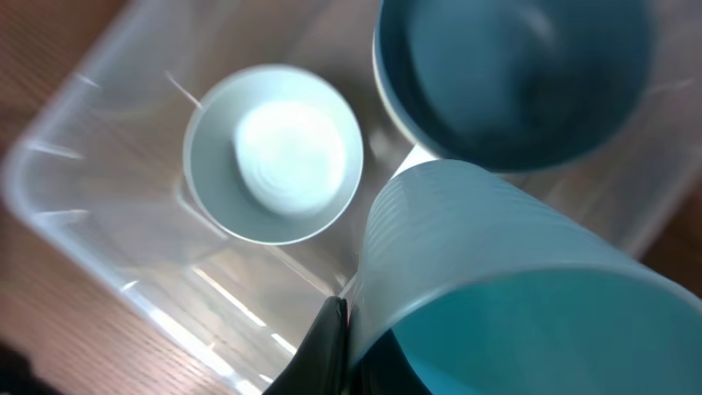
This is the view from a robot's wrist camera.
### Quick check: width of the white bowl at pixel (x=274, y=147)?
I'd say 12.3 centimeters.

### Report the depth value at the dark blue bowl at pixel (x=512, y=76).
The camera is 28.1 centimeters from the dark blue bowl at pixel (x=512, y=76).

